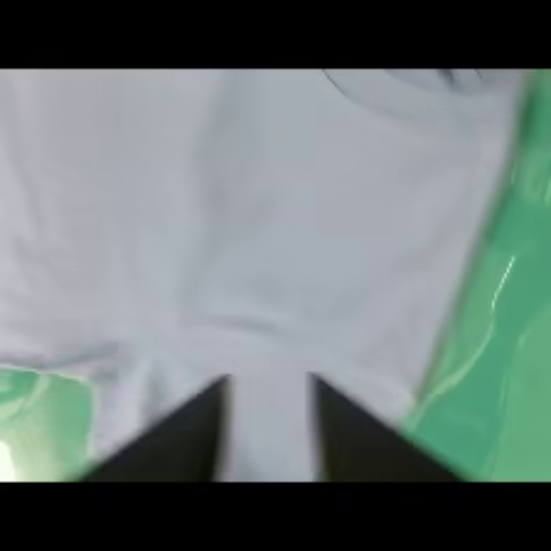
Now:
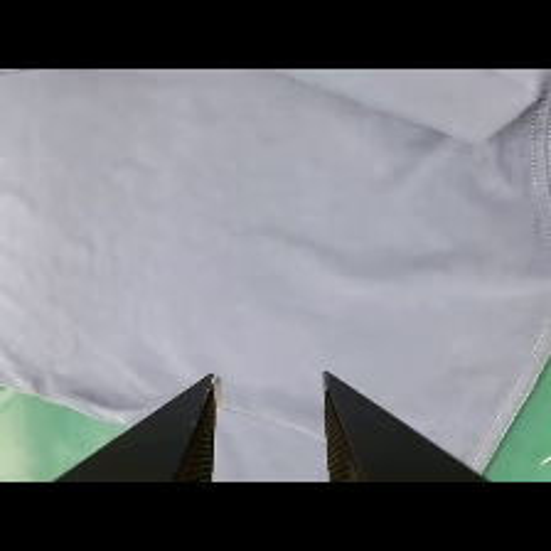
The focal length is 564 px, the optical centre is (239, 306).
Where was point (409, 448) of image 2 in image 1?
on the gripper
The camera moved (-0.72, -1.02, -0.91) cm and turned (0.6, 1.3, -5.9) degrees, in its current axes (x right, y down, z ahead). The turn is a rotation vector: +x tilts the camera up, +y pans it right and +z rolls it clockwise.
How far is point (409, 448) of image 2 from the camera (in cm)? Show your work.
Match in image 1: it moves with the camera, so can't triangulate
Depth by eye ≈ 11.3 cm
